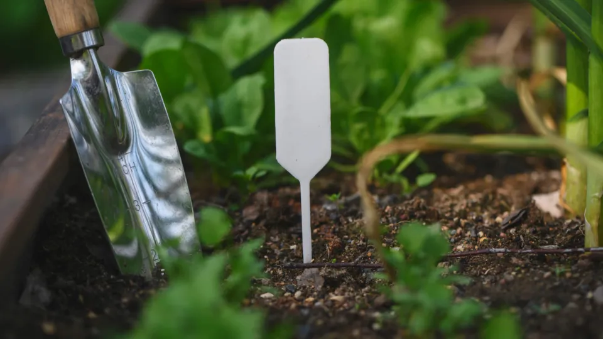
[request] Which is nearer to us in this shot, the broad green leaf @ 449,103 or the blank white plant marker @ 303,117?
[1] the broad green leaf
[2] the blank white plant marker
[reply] 2
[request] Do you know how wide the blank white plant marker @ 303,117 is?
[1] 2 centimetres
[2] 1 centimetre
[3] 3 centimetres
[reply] 3
